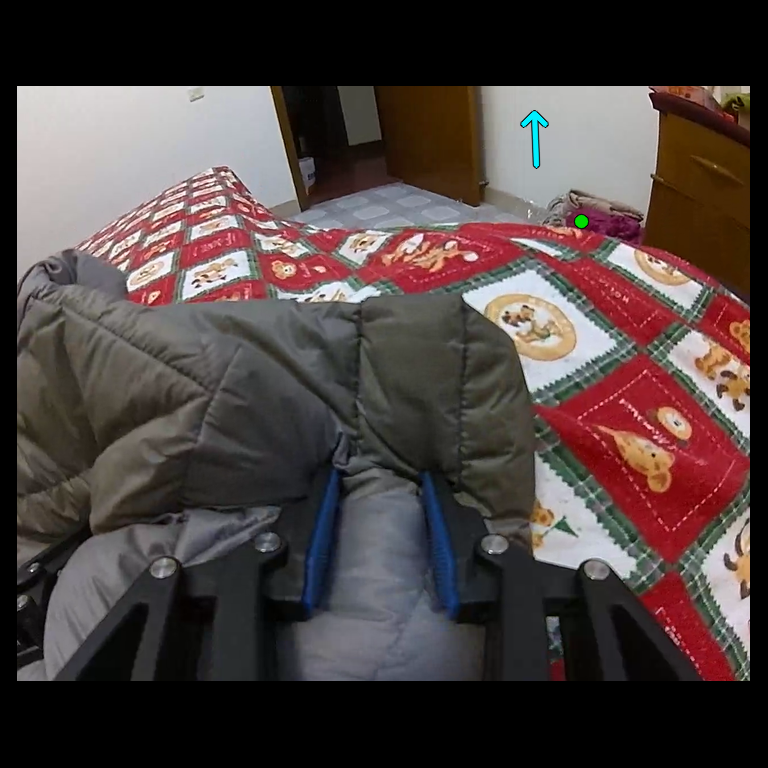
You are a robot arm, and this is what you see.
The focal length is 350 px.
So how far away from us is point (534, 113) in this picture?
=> Point (534, 113) lies at roughly 112.9cm from the camera.
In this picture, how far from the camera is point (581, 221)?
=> From the lens, point (581, 221) is about 97.3cm away.
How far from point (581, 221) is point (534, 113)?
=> A string stretched from point (534, 113) to point (581, 221) would measure 68.8cm.
